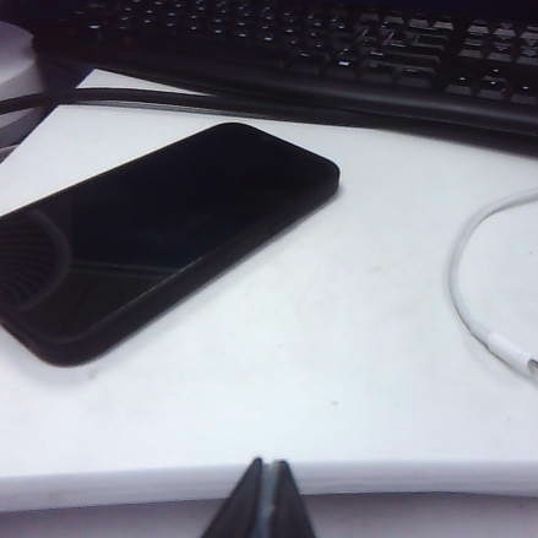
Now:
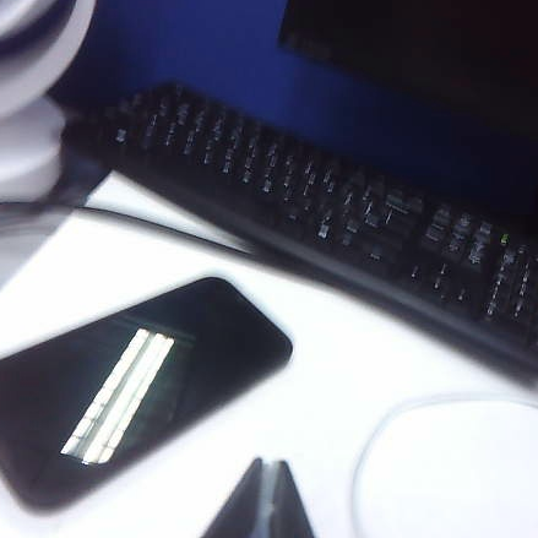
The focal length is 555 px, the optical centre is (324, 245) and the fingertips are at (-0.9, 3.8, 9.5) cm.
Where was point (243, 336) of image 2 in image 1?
[276, 168]
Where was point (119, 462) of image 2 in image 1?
[160, 300]
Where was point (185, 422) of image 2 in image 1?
[231, 256]
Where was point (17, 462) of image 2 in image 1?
[31, 315]
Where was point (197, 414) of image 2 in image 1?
[244, 248]
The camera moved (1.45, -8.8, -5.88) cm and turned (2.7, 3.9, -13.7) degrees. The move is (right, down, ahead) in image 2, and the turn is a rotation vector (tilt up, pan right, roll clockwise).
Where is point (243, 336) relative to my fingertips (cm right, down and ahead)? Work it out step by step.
Same point in image 1: (276, 168)
Lens distortion: small
Without the rotation = (276, 168) rotated by (-2.7, -3.9, 13.7) degrees = (255, 180)
Disparity in y = 180 − 336 = -156 px
Pixels from centre = 180 − 245 = -65 px
Depth = (focal length × move down − pixels from centre × move ahead) / disparity = (555 × (-8.8) − (-65) × (-5.88)) / (-156) = (-4884 − 382.2) / (-156) = -5266.2 / (-156) = 33.8 cm
Right of the camera = (x − centre x) × depth / focal length = (243 − 324) × 33.8 / 555 = -4.9 cm
Down from the camera = (y − centre y) × depth / focal length = (336 − 245) × 33.8 / 555 = 5.5 cm
From the fingertips = (right, down, depth) − fingertips = (-4.9, 5.5, 33.8) − (-0.9, 3.8, 9.5) = (-4.0, 1.7, 24.3) cm
If I closed now, would that point be between the fingertips? no
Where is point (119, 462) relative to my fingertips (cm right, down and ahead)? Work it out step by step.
Same point in image 1: (160, 300)
Lens distortion: small
Without the rotation = (160, 300) rotated by (-2.7, -3.9, 13.7) degrees = (106, 282)
Disparity in y = 282 − 462 = -180 px
Pixels from centre = 282 − 245 = 37 px
Depth = (focal length × move down − pixels from centre × move ahead) / disparity = (555 × (-8.8) − 37 × (-5.88)) / (-180) = (-4884 − (-217.56)) / (-180) = -4666.44 / (-180) = 25.9 cm
Right of the camera = (x − centre x) × depth / focal length = (119 − 324) × 25.9 / 555 = -9.6 cm
Down from the camera = (y − centre y) × depth / focal length = (462 − 245) × 25.9 / 555 = 10.1 cm
From the fingertips = (right, down, depth) − fingertips = (-9.6, 10.1, 25.9) − (-0.9, 3.8, 9.5) = (-8.7, 6.3, 16.4) cm
If I closed now, would that point be between the fingertips? no
